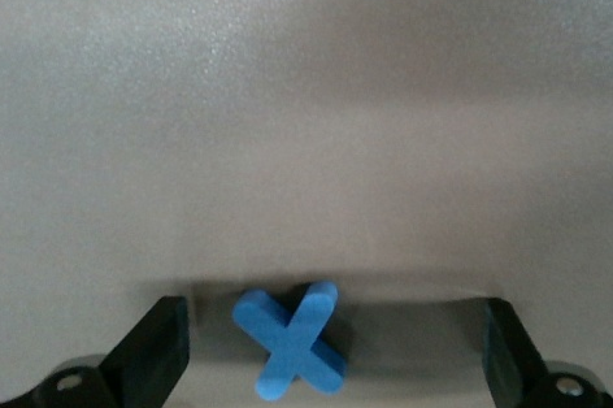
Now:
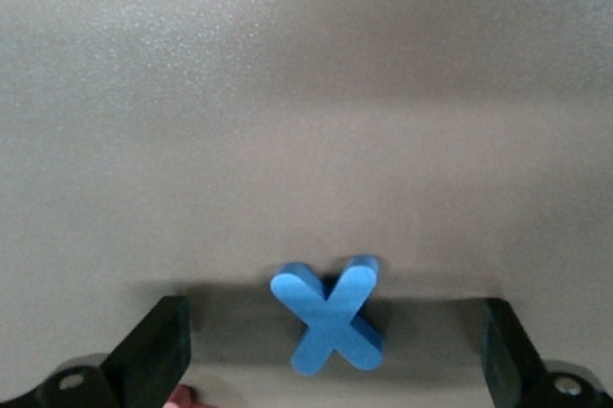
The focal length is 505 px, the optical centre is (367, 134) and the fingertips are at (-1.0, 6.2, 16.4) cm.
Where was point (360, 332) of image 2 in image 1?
[321, 357]
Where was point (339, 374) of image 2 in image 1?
[304, 396]
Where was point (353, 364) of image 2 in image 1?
[316, 389]
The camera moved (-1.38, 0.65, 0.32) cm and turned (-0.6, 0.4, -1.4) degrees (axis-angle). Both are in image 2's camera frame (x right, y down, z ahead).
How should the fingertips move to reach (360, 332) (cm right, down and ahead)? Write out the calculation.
Match in image 1: (321, 357)
Lens distortion: small
Without the rotation = (321, 357) rotated by (0.6, -0.4, 1.4) degrees = (312, 350)
Shift in x = 312 - 360 = -48 px
Pixels from centre = 312 - 367 = -55 px
Depth = (focal length * move right - pixels from centre * move ahead) / shift = (505 * (-1.38) - (-55) * 0.32) / (-48) = (-696.9 - (-17.6)) / (-48) = -679.3 / (-48) = 14.2 cm
Right of the camera = (x - centre x) * depth / focal length = (360 - 367) * 14.2 / 505 = -0.2 cm
Down from the camera = (y - centre y) * depth / focal length = (332 - 134) * 14.2 / 505 = 5.6 cm
Offset = (right, down, depth) - fingertips = (-0.2, 5.6, 14.2) - (-1.0, 6.2, 16.4) = (0.8, -0.6, -2.2) cm
If I closed now, would that point be between the fingertips? yes
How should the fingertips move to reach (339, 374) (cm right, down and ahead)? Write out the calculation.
Match in image 1: (304, 396)
Lens distortion: small
Without the rotation = (304, 396) rotated by (0.6, -0.4, 1.4) degrees = (294, 388)
Shift in x = 294 - 339 = -45 px
Pixels from centre = 294 - 367 = -73 px
Depth = (focal length * move right - pixels from centre * move ahead) / shift = (505 * (-1.38) - (-73) * 0.32) / (-45) = (-696.9 - (-23.36)) / (-45) = -673.54 / (-45) = 15.0 cm
Right of the camera = (x - centre x) * depth / focal length = (339 - 367) * 15.0 / 505 = -0.8 cm
Down from the camera = (y - centre y) * depth / focal length = (374 - 134) * 15.0 / 505 = 7.1 cm
Offset = (right, down, depth) - fingertips = (-0.8, 7.1, 15.0) - (-1.0, 6.2, 16.4) = (0.2, 0.9, -1.4) cm
If I closed now, would that point be between the fingertips? yes
